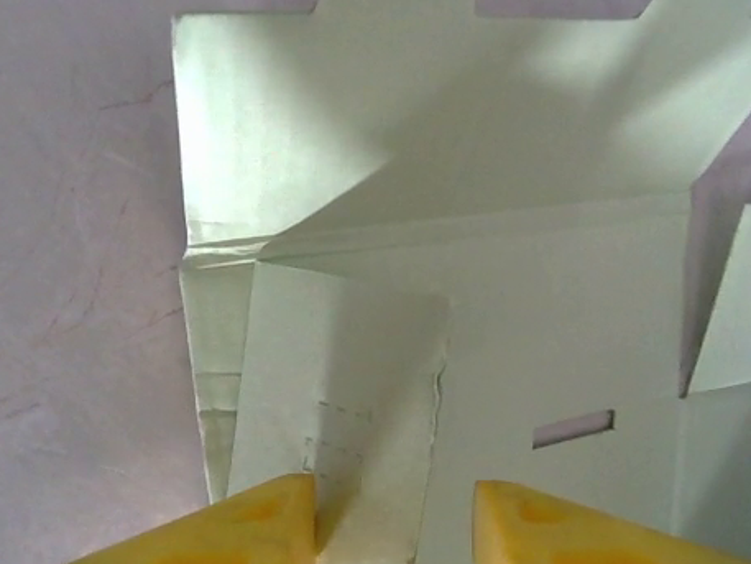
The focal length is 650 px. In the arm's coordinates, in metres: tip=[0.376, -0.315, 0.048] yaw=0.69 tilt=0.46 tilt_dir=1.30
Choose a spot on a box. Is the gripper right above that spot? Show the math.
Box: pixel (567, 319)
Going straight down, the gripper lands at: (398, 516)
Offset right in the picture ~ 0.045 m
Offset up in the picture ~ 0.019 m
Picture right, in the arm's axes = (cos(yaw), sin(yaw)) = (cos(0.69), sin(0.69)) = (0.771, 0.637)
Picture up, in the arm's axes = (-sin(yaw), cos(yaw)) = (-0.637, 0.771)
Move = offset right * picture right + offset up * picture up = 0.045 * (0.771, 0.637) + 0.019 * (-0.637, 0.771) = (0.023, 0.043) m
New position = tip + move = (0.376, -0.315) + (0.023, 0.043) = (0.399, -0.272) m
Distance to move = sqrt(0.023**2 + 0.043**2) = 0.049 m
Lined up (within 0.02 m)? 0.049 >= 0.02, so no
